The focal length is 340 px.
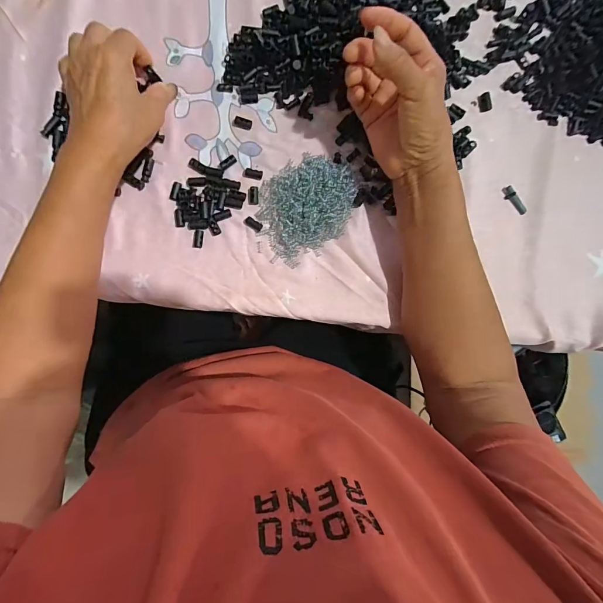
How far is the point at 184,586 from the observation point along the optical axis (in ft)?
0.532

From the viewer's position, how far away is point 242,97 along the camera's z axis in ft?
1.214

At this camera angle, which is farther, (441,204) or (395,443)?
(441,204)

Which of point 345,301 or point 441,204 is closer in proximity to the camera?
point 441,204

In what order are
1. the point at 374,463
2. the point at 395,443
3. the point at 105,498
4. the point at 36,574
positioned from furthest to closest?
the point at 395,443, the point at 374,463, the point at 105,498, the point at 36,574

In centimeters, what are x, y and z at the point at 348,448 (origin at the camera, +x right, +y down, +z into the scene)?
(3.6, 11.3, 25.9)

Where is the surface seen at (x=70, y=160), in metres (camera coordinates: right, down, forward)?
(-0.193, -0.118, 0.282)

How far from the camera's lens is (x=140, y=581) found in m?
0.164

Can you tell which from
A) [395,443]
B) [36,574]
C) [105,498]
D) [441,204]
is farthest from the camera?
[441,204]

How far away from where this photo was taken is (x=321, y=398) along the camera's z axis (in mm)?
319

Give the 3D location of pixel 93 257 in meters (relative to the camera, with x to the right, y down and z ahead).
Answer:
(-0.187, -0.040, 0.305)

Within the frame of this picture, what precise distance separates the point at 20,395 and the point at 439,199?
37.4 centimetres

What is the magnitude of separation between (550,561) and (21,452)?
0.325 m

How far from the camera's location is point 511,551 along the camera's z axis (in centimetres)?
19.4

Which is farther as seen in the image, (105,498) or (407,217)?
(407,217)

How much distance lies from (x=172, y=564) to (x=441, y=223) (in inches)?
12.39

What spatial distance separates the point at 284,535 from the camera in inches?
7.53

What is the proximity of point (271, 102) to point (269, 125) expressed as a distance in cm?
2.6

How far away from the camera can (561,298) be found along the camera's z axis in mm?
375

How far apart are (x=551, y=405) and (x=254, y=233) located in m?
0.572

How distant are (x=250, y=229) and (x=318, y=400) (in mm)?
194

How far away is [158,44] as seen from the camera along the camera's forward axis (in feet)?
1.204

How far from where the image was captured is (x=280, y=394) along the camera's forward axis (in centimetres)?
33.1
